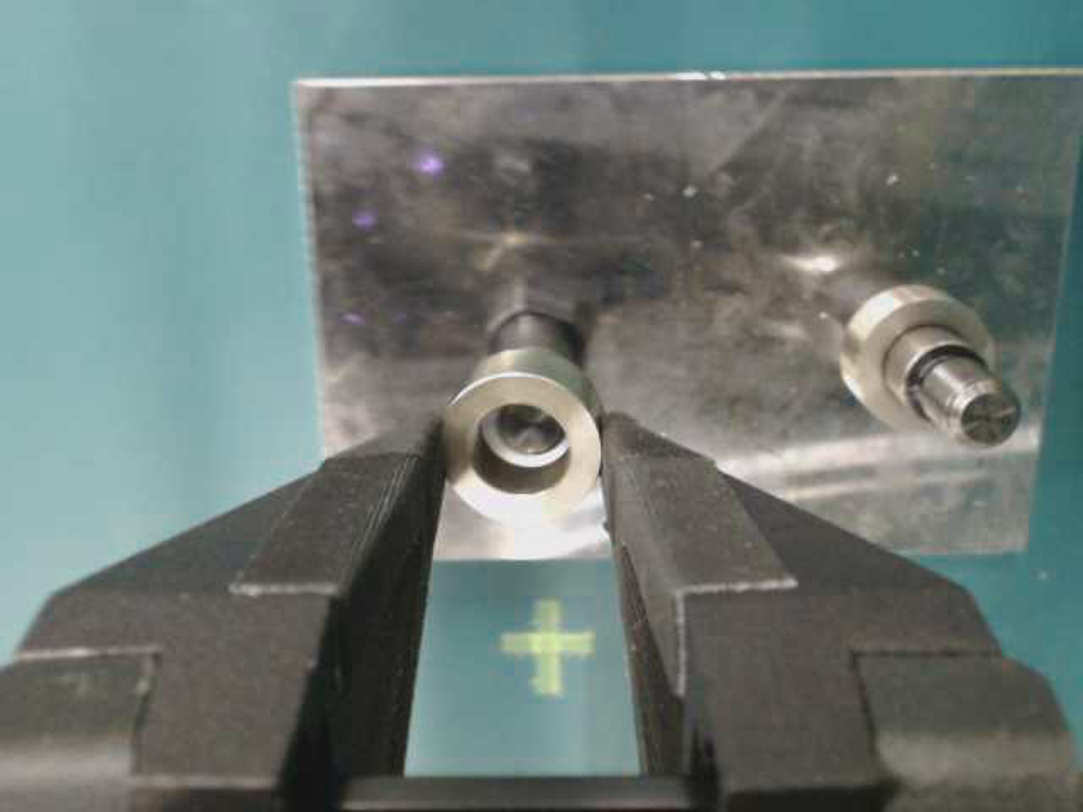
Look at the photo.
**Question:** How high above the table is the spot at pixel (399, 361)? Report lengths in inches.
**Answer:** 1.0 in

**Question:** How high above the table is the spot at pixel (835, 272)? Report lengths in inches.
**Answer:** 1.0 in

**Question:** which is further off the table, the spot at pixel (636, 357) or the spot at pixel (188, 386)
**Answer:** the spot at pixel (636, 357)

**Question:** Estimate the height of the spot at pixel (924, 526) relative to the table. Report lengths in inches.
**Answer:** 1.0 in

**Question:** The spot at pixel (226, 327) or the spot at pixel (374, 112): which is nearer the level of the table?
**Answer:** the spot at pixel (226, 327)

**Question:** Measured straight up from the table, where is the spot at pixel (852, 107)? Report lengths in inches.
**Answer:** 0.9 in

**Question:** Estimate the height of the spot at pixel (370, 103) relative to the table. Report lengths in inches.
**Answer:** 0.9 in

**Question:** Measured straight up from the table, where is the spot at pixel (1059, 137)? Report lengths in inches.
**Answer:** 1.0 in

